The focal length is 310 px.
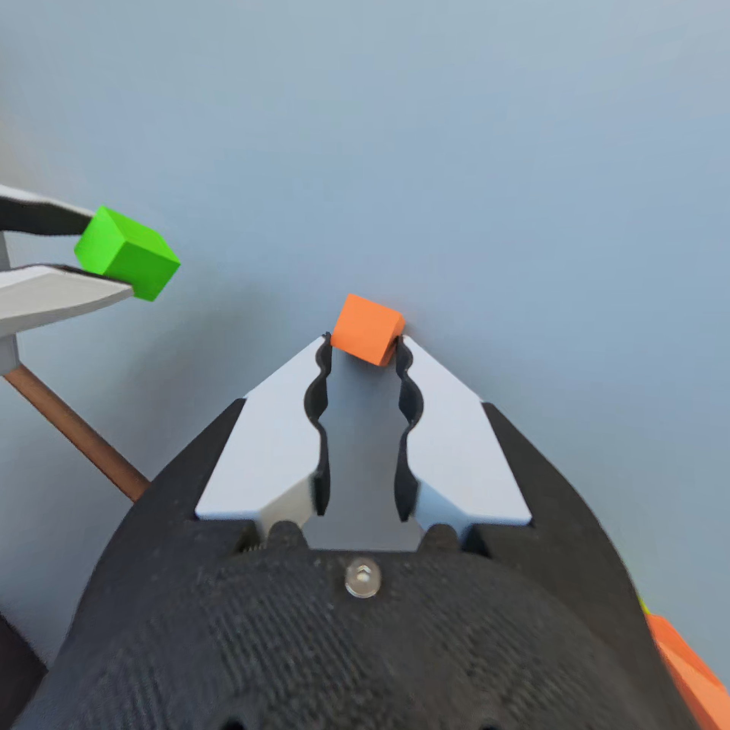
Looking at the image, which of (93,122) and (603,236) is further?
(93,122)

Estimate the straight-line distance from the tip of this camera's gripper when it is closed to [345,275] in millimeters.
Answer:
39

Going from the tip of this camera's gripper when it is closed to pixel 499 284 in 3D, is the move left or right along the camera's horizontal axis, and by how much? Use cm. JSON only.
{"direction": "right", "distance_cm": 6.4}

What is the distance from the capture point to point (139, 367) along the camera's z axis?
0.203 m

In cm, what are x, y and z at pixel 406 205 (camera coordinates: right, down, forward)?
(2.1, -8.2, 15.8)

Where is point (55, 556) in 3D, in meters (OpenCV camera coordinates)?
(-0.226, 0.140, 0.223)

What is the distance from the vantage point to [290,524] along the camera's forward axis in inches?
2.37

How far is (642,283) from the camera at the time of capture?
0.132 metres

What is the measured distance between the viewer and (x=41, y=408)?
0.232 meters

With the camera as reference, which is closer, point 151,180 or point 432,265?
point 432,265

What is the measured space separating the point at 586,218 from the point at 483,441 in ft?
0.406

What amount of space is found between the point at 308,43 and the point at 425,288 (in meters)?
0.154

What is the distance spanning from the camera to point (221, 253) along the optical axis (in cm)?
18.7

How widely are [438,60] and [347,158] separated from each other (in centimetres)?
6.3

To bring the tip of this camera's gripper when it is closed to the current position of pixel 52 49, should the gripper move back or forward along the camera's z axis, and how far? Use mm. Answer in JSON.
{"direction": "forward", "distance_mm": 68}

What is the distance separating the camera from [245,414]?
0.287ft

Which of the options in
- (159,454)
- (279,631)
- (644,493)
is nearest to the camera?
(279,631)

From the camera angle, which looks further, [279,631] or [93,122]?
[93,122]

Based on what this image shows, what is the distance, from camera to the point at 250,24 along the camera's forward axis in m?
0.180

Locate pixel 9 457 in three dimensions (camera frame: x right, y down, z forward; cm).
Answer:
(-27.3, 7.1, 23.6)

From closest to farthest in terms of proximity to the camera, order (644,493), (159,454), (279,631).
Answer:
(279,631), (644,493), (159,454)

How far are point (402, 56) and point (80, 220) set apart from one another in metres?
0.173

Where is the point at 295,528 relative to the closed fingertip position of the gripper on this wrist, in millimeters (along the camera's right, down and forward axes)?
(-13, 46, -93)

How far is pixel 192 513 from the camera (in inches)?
2.48

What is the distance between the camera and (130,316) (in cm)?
20.5

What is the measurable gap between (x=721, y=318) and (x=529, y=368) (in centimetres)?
7.4

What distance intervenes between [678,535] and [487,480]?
0.127m
